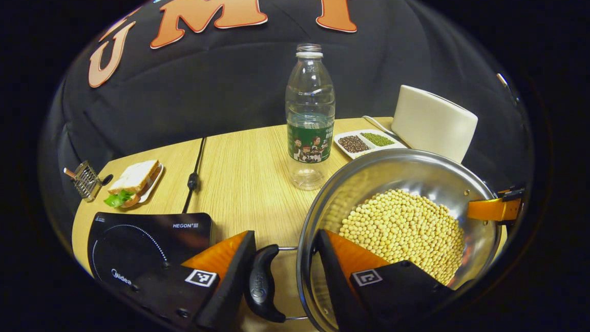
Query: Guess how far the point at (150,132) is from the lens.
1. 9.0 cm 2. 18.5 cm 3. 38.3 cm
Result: 3. 38.3 cm
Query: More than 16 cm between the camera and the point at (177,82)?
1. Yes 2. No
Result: 1. Yes
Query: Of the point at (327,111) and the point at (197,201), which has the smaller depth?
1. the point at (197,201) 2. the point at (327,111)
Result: 2. the point at (327,111)
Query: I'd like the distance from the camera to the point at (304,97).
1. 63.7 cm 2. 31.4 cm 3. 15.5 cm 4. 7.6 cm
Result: 3. 15.5 cm
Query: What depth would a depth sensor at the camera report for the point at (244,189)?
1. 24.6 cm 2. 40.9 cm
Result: 1. 24.6 cm
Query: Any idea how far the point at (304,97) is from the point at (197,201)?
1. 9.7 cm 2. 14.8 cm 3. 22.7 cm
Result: 3. 22.7 cm
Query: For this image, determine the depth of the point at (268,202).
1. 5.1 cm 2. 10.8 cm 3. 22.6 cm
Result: 3. 22.6 cm
